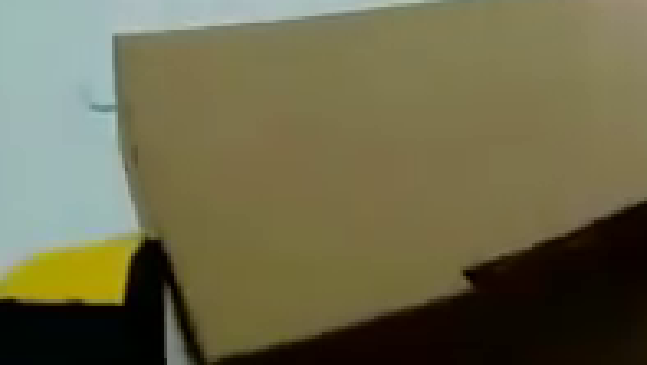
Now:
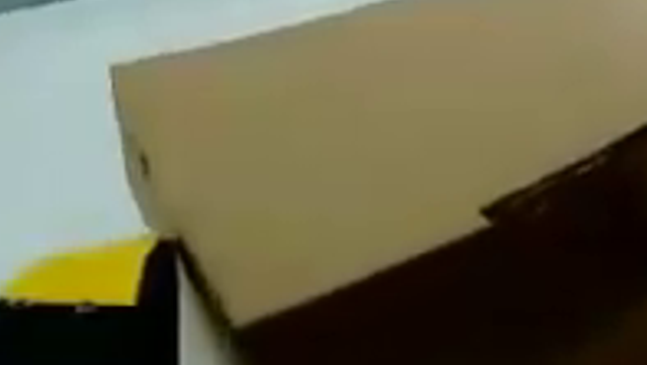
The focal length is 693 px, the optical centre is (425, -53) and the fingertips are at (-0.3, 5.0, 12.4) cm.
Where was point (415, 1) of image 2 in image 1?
[418, 13]
